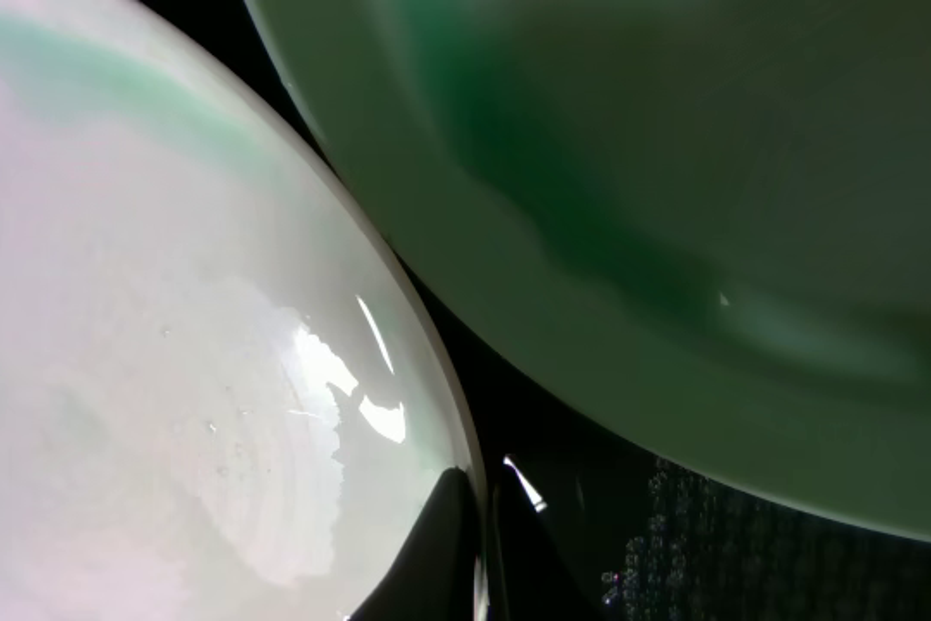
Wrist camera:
To be in line with the white plate seen at (128, 345), the fingertips should slide 62 millimetres to the left.
In the gripper's frame, the white plate seen at (128, 345) sits relative to its pointing line, up or down, at 22 millimetres up.
Depth-wise, along the approach, the white plate seen at (128, 345) lies in front of the fingers by 18 millimetres.
